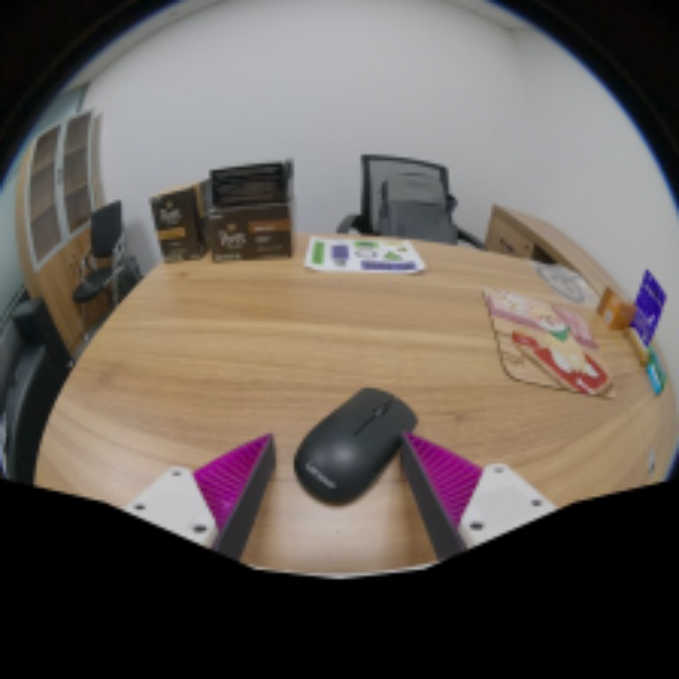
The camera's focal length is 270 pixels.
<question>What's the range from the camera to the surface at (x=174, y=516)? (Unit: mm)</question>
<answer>Close to 61mm.</answer>
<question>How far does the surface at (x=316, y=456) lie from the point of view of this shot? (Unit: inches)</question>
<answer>6.5in, roughly.</answer>
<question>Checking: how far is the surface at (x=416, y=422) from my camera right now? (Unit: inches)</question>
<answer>It's roughly 8.1in from the lens.</answer>
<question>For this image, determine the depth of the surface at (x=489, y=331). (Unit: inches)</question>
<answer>Roughly 12.3in from the viewpoint.</answer>
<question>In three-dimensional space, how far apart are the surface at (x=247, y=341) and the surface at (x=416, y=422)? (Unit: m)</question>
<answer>Around 0.197m.</answer>
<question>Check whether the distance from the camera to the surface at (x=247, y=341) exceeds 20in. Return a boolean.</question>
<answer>false</answer>
